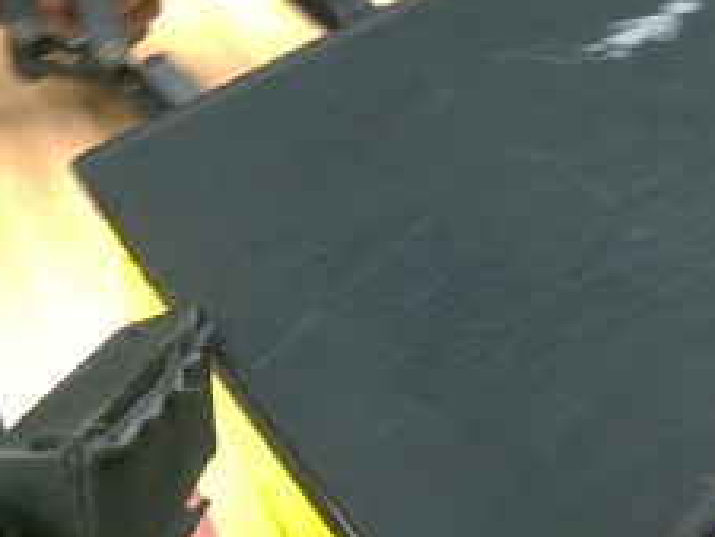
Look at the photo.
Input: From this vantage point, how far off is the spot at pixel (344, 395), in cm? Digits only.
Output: 8.5
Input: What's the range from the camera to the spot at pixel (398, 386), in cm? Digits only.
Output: 8.5
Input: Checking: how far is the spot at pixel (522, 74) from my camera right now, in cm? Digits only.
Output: 12.7
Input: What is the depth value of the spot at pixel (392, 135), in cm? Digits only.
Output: 11.9
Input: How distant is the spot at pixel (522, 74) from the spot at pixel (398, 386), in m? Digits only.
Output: 0.070
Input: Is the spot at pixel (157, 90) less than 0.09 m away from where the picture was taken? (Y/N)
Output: N
